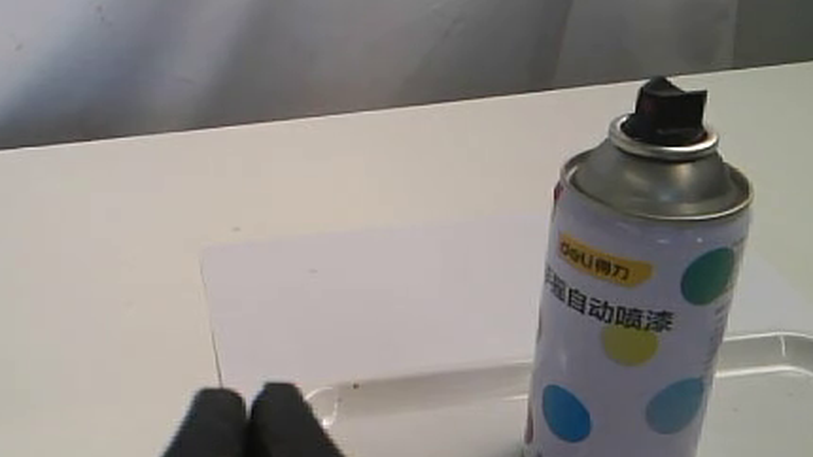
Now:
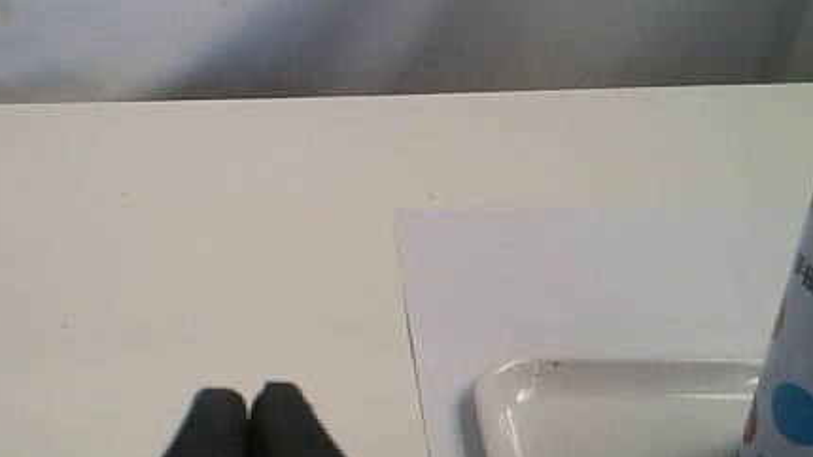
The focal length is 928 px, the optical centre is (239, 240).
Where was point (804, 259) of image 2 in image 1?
[551, 269]
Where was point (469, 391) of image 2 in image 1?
hidden
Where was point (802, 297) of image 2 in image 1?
[553, 304]
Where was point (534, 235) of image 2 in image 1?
[332, 259]
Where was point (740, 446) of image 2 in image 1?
[523, 447]
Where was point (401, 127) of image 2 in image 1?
[203, 162]
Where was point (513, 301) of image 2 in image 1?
[316, 327]
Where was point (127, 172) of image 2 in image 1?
out of view
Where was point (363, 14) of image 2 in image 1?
[161, 50]
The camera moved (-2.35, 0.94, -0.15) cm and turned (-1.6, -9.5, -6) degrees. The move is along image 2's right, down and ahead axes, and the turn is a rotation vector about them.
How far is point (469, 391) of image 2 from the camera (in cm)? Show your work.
In image 1: hidden, so can't triangulate
Depth by eye ≈ 41.3 cm
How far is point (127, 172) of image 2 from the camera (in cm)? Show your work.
In image 1: out of view, so can't triangulate
Depth by eye ≈ 61.5 cm
